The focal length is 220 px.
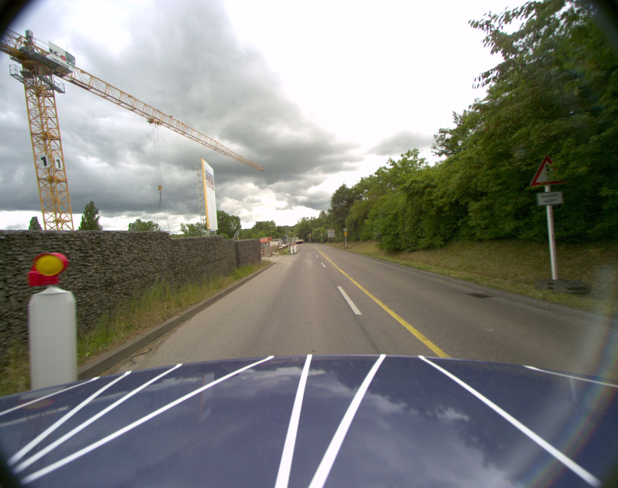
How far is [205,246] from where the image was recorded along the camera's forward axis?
321 inches

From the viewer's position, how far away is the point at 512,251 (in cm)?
784

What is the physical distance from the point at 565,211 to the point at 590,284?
197 cm

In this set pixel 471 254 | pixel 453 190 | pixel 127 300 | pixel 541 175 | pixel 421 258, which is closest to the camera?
pixel 127 300

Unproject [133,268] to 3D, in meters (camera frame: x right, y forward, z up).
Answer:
(-3.86, 4.73, -0.48)

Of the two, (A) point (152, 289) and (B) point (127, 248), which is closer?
(B) point (127, 248)

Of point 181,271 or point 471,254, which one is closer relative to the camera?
point 181,271

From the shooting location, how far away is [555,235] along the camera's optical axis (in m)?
6.33

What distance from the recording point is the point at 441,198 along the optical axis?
9.80 m

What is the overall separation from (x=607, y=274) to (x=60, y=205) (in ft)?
138

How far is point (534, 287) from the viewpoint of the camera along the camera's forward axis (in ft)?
19.5

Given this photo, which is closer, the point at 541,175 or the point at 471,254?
the point at 541,175

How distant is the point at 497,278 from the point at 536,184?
3.33 m

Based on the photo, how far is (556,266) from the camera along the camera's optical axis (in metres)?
6.05

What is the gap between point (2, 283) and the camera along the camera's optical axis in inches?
107

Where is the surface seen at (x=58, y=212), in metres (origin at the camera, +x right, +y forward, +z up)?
(-30.94, 26.69, 4.16)

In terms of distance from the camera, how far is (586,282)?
519 centimetres

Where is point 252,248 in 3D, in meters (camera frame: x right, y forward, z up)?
(-3.95, 14.72, -0.15)

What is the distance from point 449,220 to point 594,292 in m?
6.57

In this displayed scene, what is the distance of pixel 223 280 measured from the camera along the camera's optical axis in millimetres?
8697

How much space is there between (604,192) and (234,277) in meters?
12.1

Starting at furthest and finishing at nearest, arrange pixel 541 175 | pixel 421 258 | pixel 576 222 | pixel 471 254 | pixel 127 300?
1. pixel 421 258
2. pixel 471 254
3. pixel 576 222
4. pixel 541 175
5. pixel 127 300

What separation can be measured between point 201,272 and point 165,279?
191 centimetres
